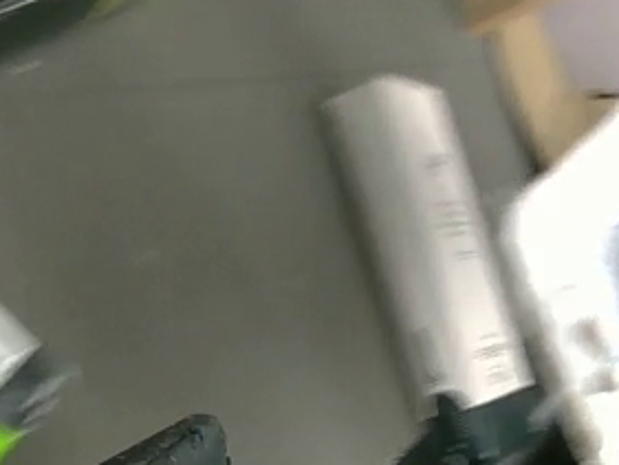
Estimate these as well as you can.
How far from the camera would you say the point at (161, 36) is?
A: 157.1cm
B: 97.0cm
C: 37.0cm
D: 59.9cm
C
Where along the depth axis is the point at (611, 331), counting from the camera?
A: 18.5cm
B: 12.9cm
A
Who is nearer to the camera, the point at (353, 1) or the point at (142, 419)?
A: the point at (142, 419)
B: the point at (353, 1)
A
